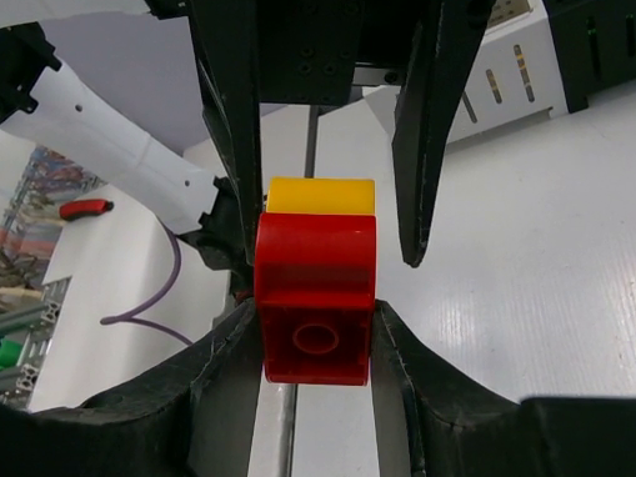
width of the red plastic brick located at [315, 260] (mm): 32
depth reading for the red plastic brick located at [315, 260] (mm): 128
